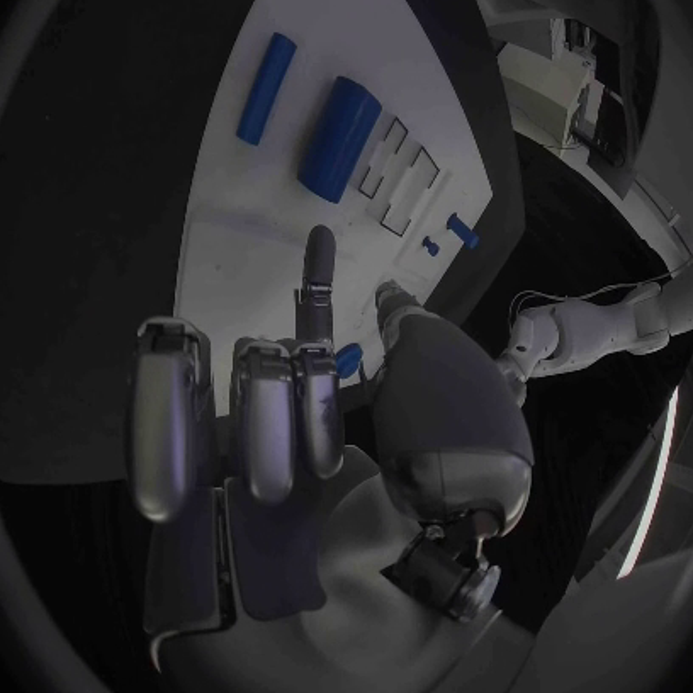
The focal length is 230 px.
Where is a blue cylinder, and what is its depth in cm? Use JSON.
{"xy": [350, 114], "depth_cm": 11.5}
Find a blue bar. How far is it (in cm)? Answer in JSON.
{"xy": [253, 106], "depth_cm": 9.8}
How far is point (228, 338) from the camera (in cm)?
18.6
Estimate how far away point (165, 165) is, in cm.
9.9
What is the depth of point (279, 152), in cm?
13.3
